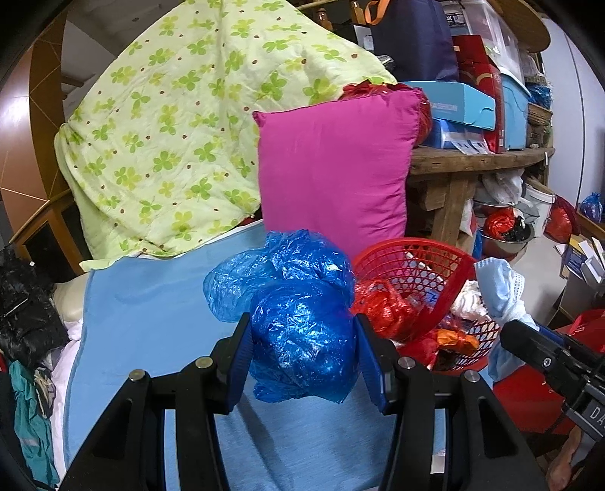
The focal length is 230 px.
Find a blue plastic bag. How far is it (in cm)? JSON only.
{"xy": [303, 333], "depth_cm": 9.9}
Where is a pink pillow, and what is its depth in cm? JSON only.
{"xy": [335, 162], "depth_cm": 37.8}
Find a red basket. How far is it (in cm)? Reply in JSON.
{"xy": [421, 266], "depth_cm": 36.4}
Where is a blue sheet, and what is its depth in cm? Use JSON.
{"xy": [148, 317], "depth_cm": 49.7}
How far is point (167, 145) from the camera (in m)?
0.806
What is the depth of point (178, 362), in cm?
37.9
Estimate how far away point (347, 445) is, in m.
0.233
